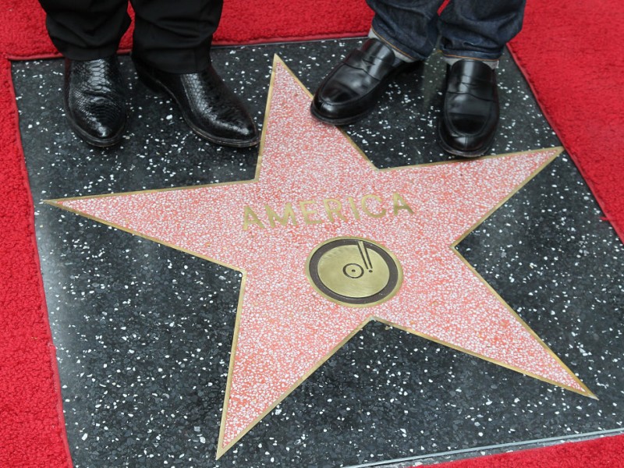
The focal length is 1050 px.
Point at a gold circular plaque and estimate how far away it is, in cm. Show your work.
Position in the image: (354, 271)
Endpoints: (306, 263), (402, 280)
Apparent span = √((402 - 306)² + (280 - 263)²) = 97 px
True span ≈ 14.2 cm
Depth = focal length · true span / apparent span = 1050 · 14.2 / 97 = 153.7 cm
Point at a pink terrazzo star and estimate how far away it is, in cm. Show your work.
Position in the image: (320, 214)
Endpoints: (51, 202), (590, 393)
Apparent span = √((590 - 51)² + (393 - 202)²) = 572 px
True span ≈ 86.1 cm
Depth = focal length · true span / apparent span = 1050 · 86.1 / 572 = 158.1 cm
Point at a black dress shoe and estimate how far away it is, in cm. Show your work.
Position in the image: (204, 104)
Endpoints: (132, 57), (259, 141)
Apparent span = √((259 - 132)² + (141 - 57)²) = 152 px
True span ≈ 24.3 cm
Depth = focal length · true span / apparent span = 1050 · 24.3 / 152 = 167.9 cm
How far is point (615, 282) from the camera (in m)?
1.582
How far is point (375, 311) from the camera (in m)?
1.511
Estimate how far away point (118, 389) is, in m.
1.411
